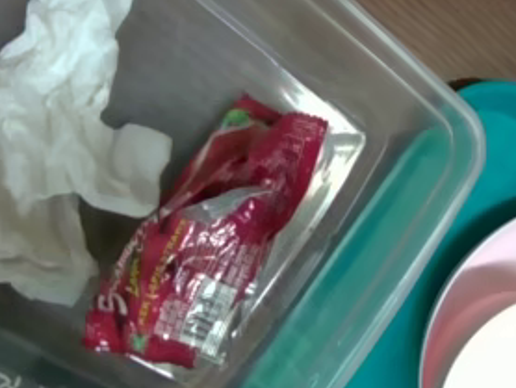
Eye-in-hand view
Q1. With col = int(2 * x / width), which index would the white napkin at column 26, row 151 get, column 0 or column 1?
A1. column 0

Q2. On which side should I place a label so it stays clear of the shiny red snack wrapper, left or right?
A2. right

